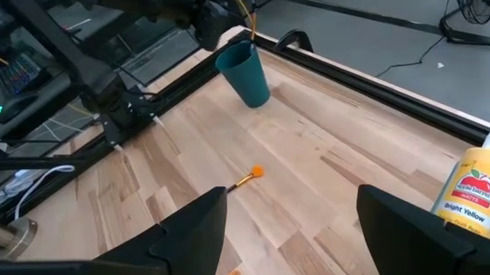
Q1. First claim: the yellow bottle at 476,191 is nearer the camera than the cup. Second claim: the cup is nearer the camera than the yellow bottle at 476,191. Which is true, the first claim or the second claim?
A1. The first claim

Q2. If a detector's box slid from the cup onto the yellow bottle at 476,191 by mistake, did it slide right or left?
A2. Right

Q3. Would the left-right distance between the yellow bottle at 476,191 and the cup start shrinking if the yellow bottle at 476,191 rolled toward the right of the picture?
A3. No

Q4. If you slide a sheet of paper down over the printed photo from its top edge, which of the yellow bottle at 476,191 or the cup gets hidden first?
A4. The cup

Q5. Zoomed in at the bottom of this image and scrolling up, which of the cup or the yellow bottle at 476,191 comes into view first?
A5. The yellow bottle

